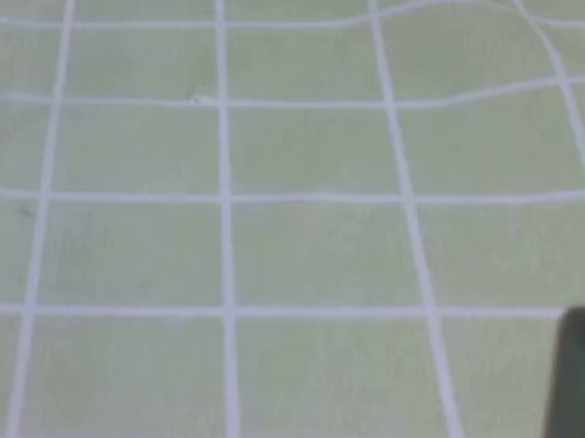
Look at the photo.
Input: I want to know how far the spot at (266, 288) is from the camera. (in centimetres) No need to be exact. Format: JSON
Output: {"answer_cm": 28}
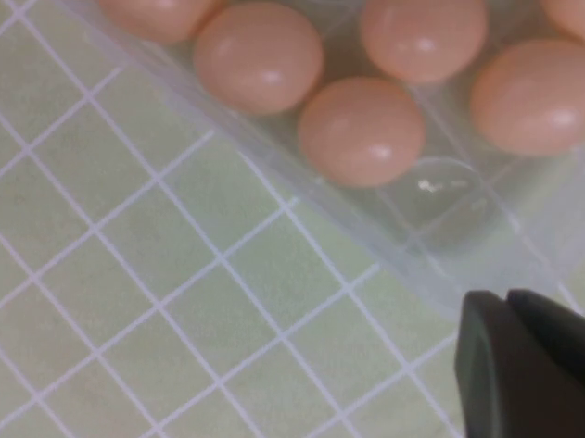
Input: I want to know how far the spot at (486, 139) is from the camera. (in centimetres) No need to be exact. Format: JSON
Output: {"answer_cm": 25}
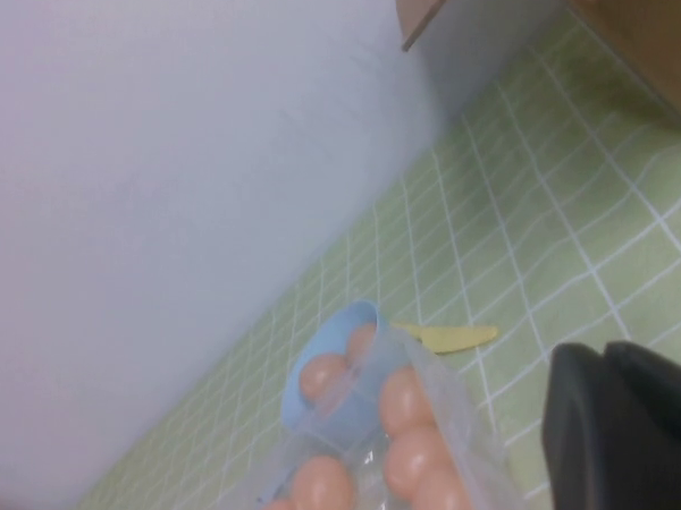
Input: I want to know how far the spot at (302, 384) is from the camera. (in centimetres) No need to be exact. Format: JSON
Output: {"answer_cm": 53}
